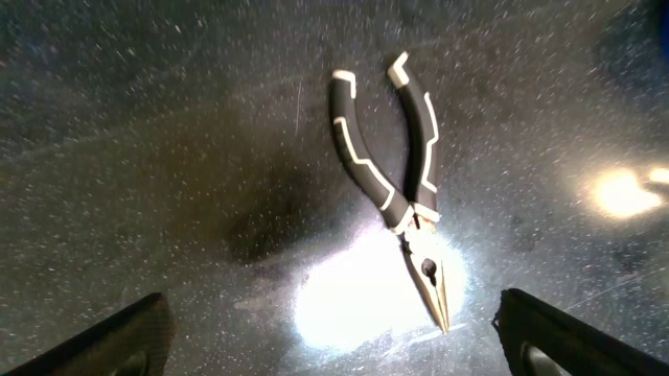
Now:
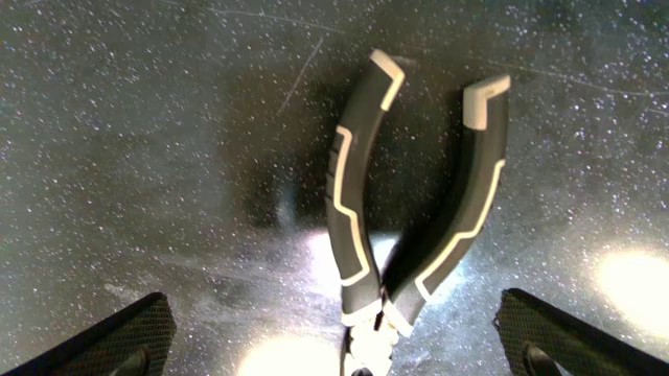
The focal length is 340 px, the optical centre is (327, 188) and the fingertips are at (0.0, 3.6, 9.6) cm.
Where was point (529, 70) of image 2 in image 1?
[413, 47]
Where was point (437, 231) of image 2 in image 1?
[417, 150]
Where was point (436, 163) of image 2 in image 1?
[395, 117]
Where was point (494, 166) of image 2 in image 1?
[424, 98]
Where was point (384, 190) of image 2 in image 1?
[377, 146]
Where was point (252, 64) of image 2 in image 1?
[268, 114]
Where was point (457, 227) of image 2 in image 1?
[425, 138]
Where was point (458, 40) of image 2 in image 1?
[369, 49]
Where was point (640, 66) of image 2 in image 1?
[462, 21]
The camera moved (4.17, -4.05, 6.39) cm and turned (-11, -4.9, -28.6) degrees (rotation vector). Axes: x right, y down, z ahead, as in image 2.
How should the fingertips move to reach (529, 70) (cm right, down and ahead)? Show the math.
In image 1: (413, 47)
Lens distortion: small
Corrected for the turn = (413, 47) rotated by (11, 4.9, 28.6) degrees = (536, 36)
Shift in y = 36 - 70 = -34 px
Pixels from centre = 36 - 188 = -152 px
Depth = (focal length * move down - pixels from centre * move ahead) / shift = (340 * (-4.05) - (-152) * 6.39) / (-34) = (-1377 - (-971.28)) / (-34) = -405.72 / (-34) = 11.9 cm
Right of the camera = (x - centre x) * depth / focal length = (529 - 327) * 11.9 / 340 = 7.1 cm
Down from the camera = (y - centre y) * depth / focal length = (70 - 188) * 11.9 / 340 = -4.1 cm
From the fingertips = (right, down, depth) - fingertips = (7.1, -4.1, 11.9) - (0.0, 3.6, 9.6) = (7.1, -7.7, 2.3) cm
Between the fingers? no
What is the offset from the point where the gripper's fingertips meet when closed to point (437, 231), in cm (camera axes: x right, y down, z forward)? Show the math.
In image 1: (417, 150)
Lens distortion: small
Corrected for the turn = (417, 150) rotated by (11, 4.9, 28.6) degrees = (475, 141)
Shift in y = 141 - 231 = -90 px
Pixels from centre = 141 - 188 = -47 px
Depth = (focal length * move down - pixels from centre * move ahead) / shift = (340 * (-4.05) - (-47) * 6.39) / (-90) = (-1377 - (-300.33)) / (-90) = -1076.67 / (-90) = 12.0 cm
Right of the camera = (x - centre x) * depth / focal length = (437 - 327) * 12.0 / 340 = 3.9 cm
Down from the camera = (y - centre y) * depth / focal length = (231 - 188) * 12.0 / 340 = 1.5 cm
From the fingertips = (right, down, depth) - fingertips = (3.9, 1.5, 12.0) - (0.0, 3.6, 9.6) = (3.9, -2.1, 2.4) cm
Between the fingers? no
